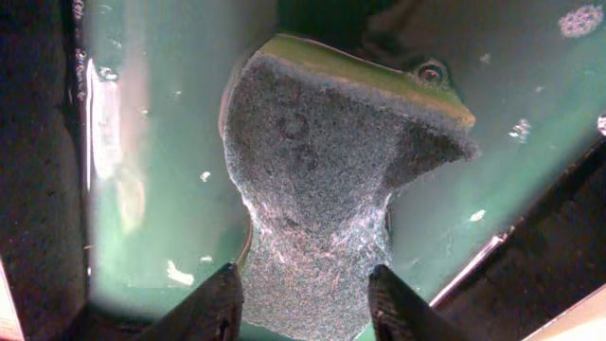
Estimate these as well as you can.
What is the Euclidean distance between the spot at <585, 284> and the spot at <510, 240>? I need it in centimetres.
3.0 cm
Is the spot at <590, 62> farther from the camera than the spot at <510, 240>? (Y/N)
N
Measure the straight-line distance from the spot at <128, 328> to the spot at <135, 239>. I need it in centimetres.
7.7 cm
What is the distance between the camera and the spot at <16, 192>? I need it in centimetres.
9.4 cm
Quick one: depth of the spot at <128, 328>? I need it in centimetres.
18.0 cm
Estimate the camera's range to the spot at <135, 239>. I need it in centimetres.
14.1 cm
What's the depth of the spot at <48, 189> in this frame? I need it in centimetres.
10.7 cm
